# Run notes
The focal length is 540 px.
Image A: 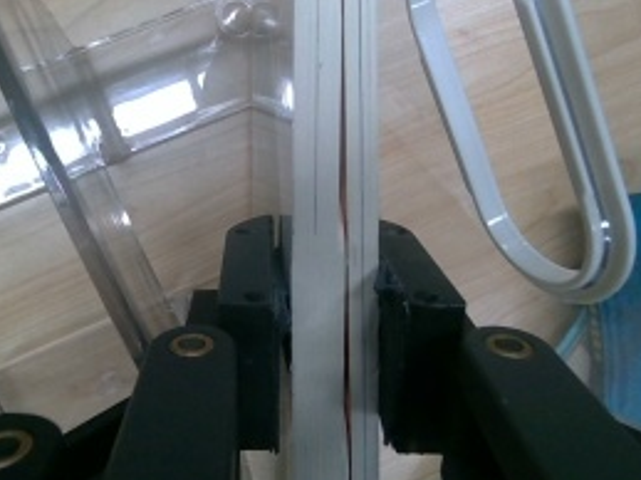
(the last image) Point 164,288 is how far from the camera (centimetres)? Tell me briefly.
Its depth is about 20.5 cm.
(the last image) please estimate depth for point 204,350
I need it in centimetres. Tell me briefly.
Around 7.1 cm.
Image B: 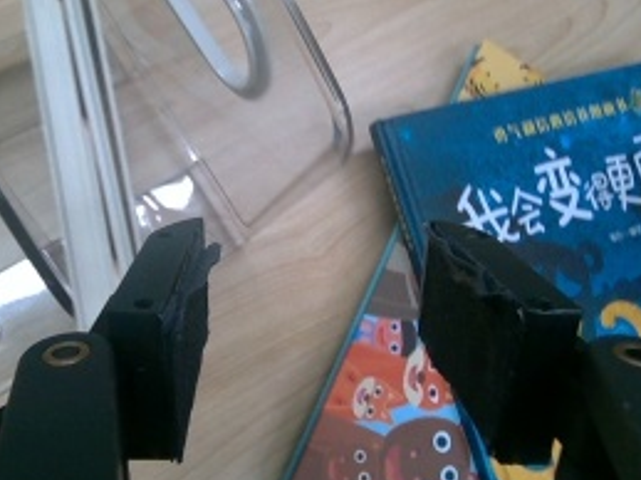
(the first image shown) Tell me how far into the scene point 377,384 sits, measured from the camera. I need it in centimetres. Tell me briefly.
Roughly 8.6 cm.
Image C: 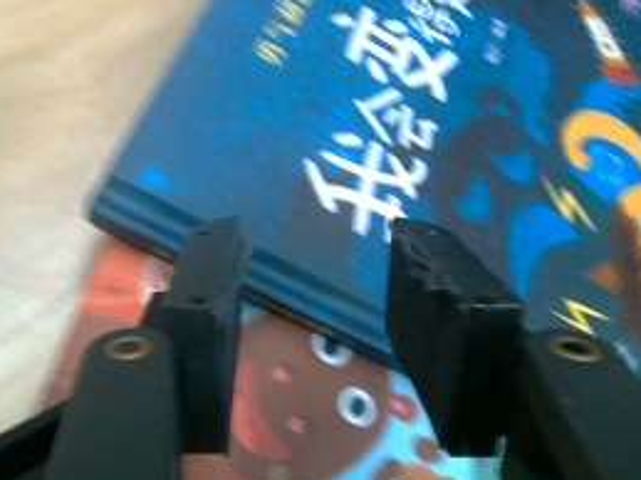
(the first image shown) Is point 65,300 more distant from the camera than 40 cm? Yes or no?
no
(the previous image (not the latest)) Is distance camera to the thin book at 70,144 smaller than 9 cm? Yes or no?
no
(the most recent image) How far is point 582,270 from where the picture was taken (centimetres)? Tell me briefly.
17.1 cm, roughly.
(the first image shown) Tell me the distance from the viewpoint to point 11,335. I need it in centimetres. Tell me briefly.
Point 11,335 sits about 19.1 cm away.
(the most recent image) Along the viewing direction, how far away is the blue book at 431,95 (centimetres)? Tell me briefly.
Maybe 17.3 cm.
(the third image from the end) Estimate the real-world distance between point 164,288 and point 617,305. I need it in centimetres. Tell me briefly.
It's about 18.3 cm.
